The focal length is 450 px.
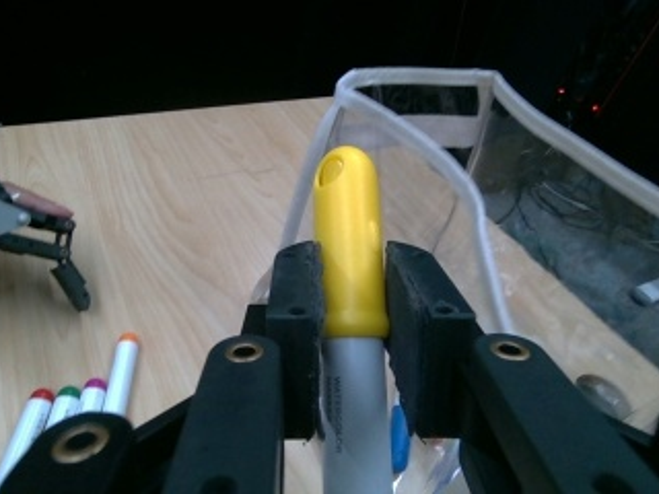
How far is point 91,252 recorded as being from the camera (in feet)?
1.30

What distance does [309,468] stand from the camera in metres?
0.30

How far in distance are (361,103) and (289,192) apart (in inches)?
10.40

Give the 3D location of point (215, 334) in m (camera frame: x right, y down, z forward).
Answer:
(-0.094, 0.072, 0.363)

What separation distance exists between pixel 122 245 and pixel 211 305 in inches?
4.23

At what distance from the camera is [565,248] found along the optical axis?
0.53 meters

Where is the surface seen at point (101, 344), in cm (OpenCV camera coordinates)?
(-17.4, 7.5, 33.5)

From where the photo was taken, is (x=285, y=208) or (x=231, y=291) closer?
(x=231, y=291)

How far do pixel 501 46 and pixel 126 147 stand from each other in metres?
1.39

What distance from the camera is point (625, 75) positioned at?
176.2cm

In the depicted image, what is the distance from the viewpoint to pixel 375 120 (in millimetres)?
262

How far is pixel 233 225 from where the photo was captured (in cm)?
45.8

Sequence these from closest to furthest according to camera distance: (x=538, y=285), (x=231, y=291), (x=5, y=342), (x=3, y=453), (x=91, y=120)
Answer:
(x=3, y=453) < (x=5, y=342) < (x=231, y=291) < (x=538, y=285) < (x=91, y=120)

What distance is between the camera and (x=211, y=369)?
0.06 metres

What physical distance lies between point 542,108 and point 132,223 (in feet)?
5.00

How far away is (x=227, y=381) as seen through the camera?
0.06 metres

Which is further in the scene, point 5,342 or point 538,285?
point 538,285
